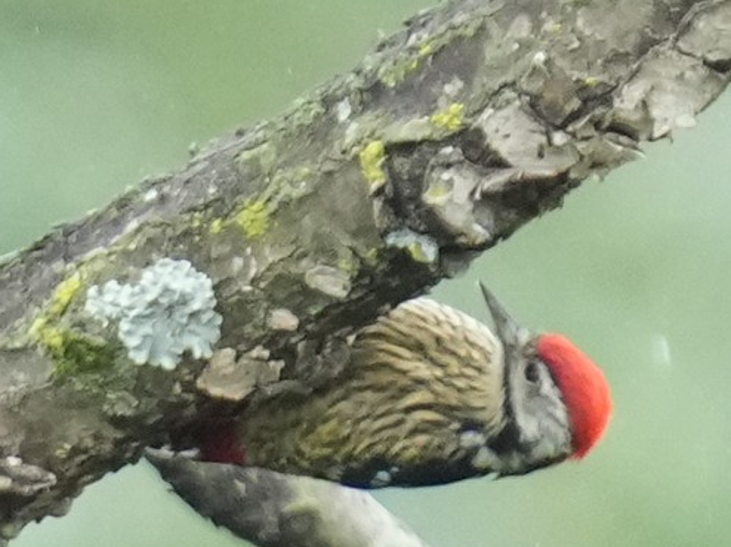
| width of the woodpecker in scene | 0.054 metres |
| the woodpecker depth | 0.617 metres |
